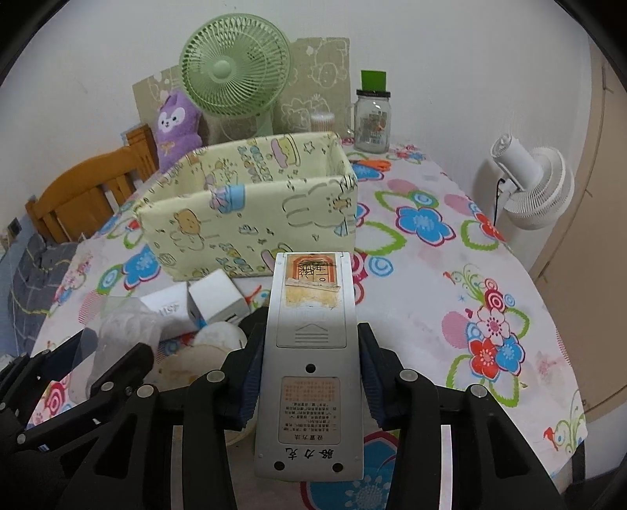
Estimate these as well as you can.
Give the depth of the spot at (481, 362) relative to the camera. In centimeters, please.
15.3 cm
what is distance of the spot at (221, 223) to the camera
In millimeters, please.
180 mm
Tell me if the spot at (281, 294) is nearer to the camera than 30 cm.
yes
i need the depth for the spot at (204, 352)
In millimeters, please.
148 mm
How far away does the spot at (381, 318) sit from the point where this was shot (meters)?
0.196 m
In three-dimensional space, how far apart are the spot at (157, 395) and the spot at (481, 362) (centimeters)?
21.7 cm
